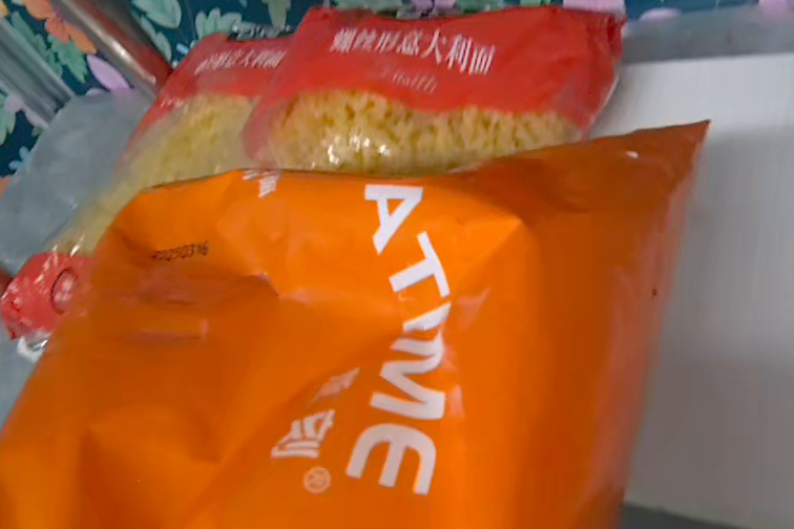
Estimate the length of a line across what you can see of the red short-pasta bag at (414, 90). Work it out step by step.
True span ≈ 15.7 cm
Opposite edges: (264, 92), (611, 89)
Span in pixels = √((611 - 264)² + (92 - 89)²) = 347 px
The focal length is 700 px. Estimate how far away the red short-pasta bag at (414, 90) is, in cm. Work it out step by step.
Depth = focal length · true span / span in pixels = 700 · 15.7 / 347 = 31.7 cm
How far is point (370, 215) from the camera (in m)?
0.150
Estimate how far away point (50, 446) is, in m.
0.142
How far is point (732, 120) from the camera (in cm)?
30.6
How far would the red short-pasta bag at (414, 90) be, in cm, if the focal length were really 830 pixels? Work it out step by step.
Depth = focal length · true span / span in pixels = 830 · 15.7 / 347 = 37.6 cm
